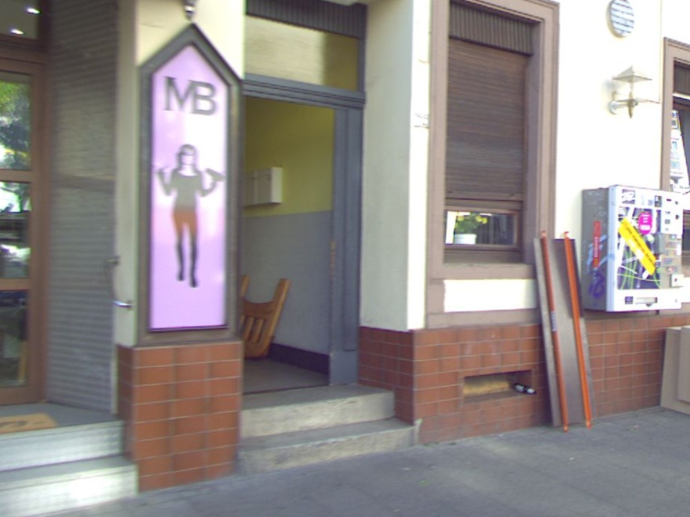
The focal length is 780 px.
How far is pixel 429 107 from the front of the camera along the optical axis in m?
5.69

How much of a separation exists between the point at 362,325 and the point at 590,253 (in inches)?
80.9

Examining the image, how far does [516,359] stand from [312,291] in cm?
205

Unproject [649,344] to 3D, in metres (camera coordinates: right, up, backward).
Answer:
(2.79, -0.77, -6.82)

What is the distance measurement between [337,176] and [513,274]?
159 centimetres

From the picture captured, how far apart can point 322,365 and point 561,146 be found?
2.69 metres

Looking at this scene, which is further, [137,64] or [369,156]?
[369,156]

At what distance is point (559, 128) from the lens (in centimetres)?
634

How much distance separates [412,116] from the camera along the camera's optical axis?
223 inches

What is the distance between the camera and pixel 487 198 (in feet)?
20.5

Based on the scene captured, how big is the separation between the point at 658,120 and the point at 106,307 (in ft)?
16.5

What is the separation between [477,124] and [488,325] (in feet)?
5.04

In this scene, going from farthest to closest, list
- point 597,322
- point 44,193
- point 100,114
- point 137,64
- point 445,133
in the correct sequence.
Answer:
point 597,322 > point 445,133 > point 44,193 > point 100,114 > point 137,64

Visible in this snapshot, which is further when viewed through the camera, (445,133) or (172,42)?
(445,133)

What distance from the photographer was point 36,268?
5.59 meters

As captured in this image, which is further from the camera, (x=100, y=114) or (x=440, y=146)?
(x=440, y=146)

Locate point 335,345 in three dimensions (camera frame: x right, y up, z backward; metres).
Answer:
(-0.05, -0.64, -6.11)

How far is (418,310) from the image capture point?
5.72 m

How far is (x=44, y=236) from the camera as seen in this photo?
5586 mm

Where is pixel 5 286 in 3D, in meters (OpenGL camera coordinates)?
(-2.12, -0.17, -5.49)

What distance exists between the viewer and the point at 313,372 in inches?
265

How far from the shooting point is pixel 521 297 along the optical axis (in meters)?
6.23

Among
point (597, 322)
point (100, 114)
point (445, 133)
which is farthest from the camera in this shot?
point (597, 322)
